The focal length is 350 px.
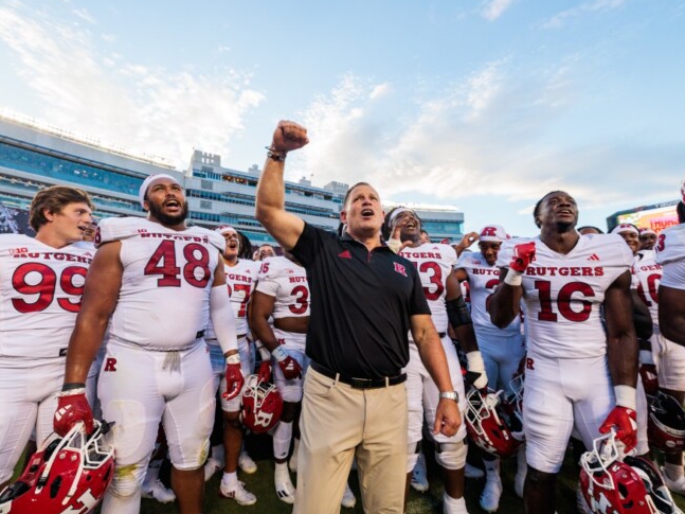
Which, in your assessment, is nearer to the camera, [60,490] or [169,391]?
[60,490]

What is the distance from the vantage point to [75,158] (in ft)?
162

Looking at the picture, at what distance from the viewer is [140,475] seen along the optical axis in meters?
2.40

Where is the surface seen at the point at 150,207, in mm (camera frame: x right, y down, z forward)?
(-1603, -417, 2932)

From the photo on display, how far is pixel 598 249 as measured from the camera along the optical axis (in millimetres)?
2818

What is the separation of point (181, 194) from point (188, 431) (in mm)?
1918

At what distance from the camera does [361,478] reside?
2170 mm

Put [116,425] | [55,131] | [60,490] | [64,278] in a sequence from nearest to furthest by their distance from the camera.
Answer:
[60,490], [116,425], [64,278], [55,131]

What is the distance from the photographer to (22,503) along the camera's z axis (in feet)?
6.21

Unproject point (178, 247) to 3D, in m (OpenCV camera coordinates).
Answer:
(-1.30, -0.08, 2.78)

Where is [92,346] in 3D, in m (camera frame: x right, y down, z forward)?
(-1.72, 0.61, 2.42)

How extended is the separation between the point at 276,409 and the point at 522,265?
2.82 metres

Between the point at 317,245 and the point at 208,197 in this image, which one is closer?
the point at 317,245

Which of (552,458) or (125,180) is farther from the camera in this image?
(125,180)

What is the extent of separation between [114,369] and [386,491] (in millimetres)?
1989

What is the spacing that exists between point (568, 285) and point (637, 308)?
136cm

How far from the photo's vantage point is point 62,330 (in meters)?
2.75

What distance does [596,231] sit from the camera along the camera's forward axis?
5.36 m

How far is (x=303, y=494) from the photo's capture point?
2000 mm

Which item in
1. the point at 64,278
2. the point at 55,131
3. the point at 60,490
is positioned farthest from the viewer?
the point at 55,131

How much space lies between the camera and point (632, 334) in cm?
267

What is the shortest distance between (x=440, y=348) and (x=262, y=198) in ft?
5.11

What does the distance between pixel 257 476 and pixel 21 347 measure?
274cm
